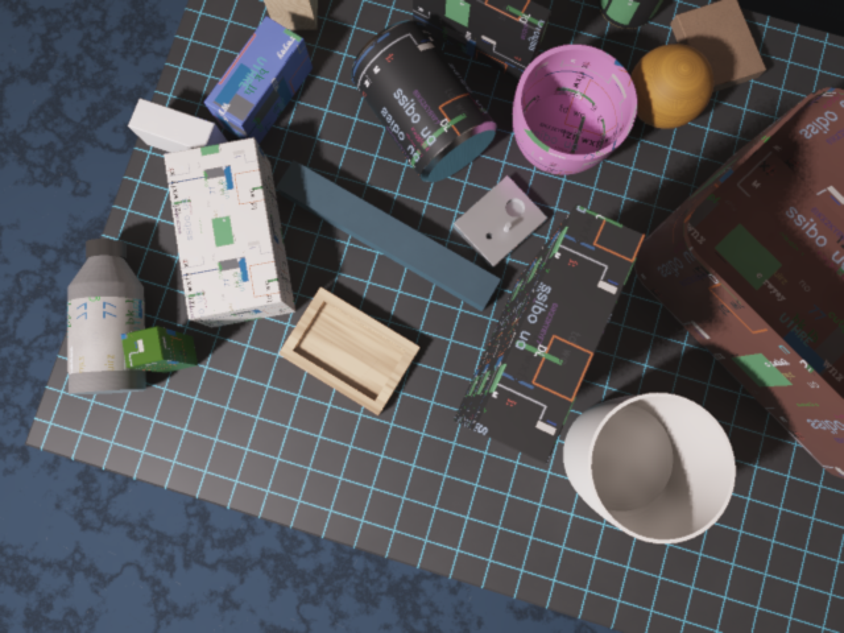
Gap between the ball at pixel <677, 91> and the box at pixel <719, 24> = 0.9 cm
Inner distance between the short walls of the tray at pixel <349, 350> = 7.9 cm
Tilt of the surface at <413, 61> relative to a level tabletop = 6°
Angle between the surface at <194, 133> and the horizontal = 0°
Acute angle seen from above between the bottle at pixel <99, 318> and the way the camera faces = 5°
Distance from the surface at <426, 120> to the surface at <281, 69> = 12.9 cm
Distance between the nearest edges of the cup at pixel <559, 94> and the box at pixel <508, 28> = 1.0 cm
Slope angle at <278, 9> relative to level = 90°
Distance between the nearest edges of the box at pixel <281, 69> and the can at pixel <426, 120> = 4.4 cm
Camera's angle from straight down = 7°
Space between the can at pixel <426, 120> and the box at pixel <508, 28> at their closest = 1.7 cm
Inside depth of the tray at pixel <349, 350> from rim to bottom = 0.8 cm
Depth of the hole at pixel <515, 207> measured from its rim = 1.0 cm
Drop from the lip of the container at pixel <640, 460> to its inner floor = 9.8 cm
